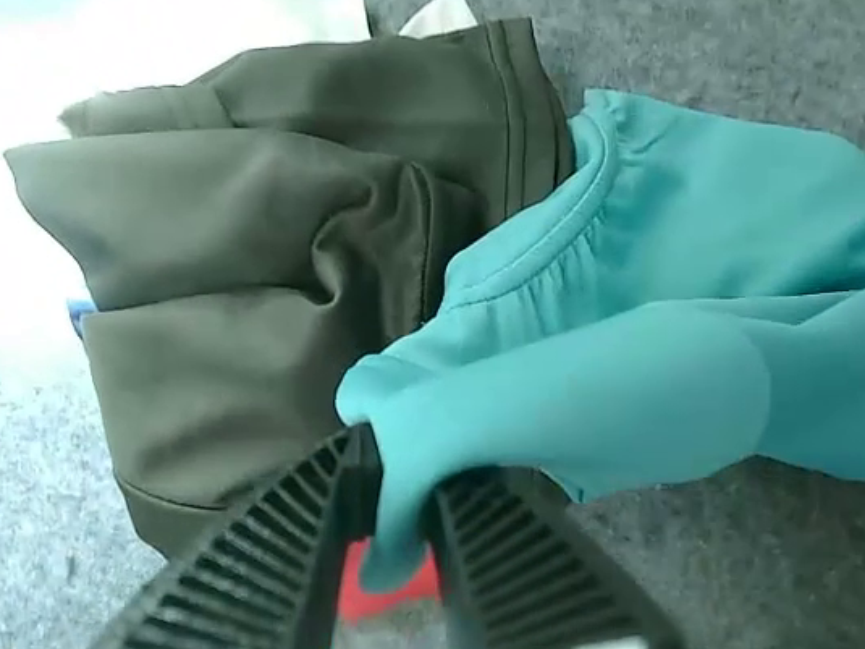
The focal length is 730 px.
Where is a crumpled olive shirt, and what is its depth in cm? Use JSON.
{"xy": [259, 258], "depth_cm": 24.4}
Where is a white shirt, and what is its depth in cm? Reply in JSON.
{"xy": [243, 23], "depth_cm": 33.6}
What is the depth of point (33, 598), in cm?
31.6
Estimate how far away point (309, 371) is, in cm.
23.7
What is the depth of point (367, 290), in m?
0.249
